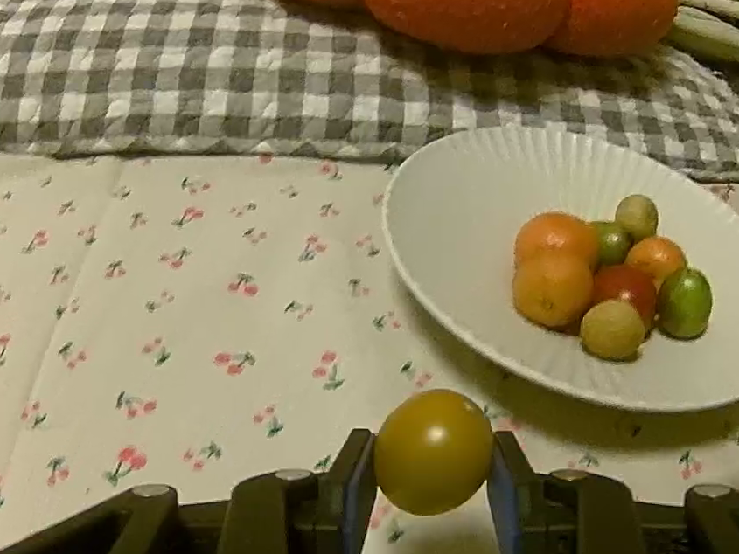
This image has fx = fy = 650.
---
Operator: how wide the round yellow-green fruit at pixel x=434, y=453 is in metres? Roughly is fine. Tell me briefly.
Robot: Around 0.03 metres, I'd say.
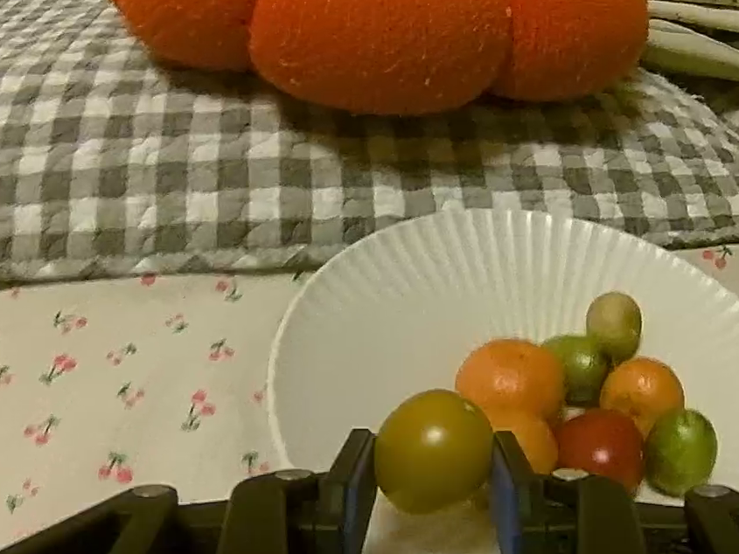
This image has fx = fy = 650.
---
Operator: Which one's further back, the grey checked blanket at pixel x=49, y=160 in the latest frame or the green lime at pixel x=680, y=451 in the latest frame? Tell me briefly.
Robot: The grey checked blanket, by depth.
